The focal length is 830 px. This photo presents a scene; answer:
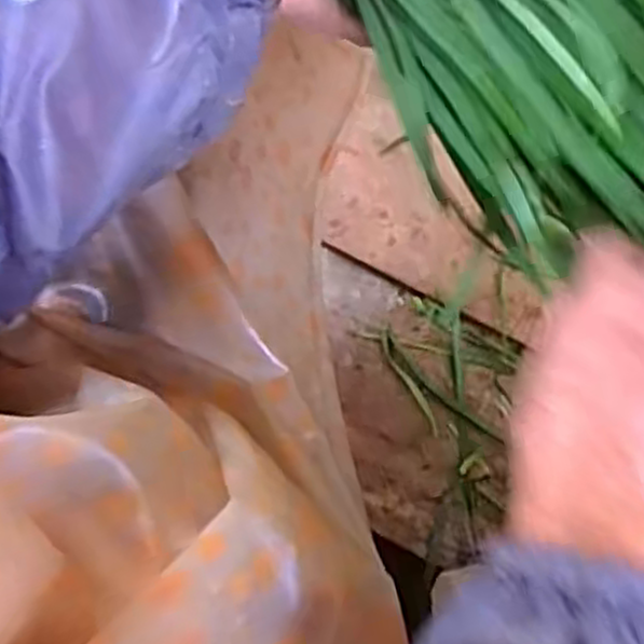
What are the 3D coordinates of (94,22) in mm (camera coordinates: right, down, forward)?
(-82, -111, 320)

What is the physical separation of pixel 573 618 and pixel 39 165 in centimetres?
25.0

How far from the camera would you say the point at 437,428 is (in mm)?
708

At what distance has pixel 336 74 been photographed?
55.4cm

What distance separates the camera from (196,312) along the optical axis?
1.390ft

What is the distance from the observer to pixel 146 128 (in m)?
0.335

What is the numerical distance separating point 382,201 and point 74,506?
504mm

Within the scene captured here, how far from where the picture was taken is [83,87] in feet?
1.066

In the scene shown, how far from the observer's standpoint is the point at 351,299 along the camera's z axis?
0.751 m

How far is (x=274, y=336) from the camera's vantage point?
1.680ft

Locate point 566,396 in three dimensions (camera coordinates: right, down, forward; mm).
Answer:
(94, 28, 306)

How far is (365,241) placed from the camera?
0.745 m

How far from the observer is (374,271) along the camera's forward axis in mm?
747

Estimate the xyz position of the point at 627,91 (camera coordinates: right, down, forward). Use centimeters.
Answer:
(12.9, -9.8, 33.1)

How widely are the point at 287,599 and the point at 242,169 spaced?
27.4 cm
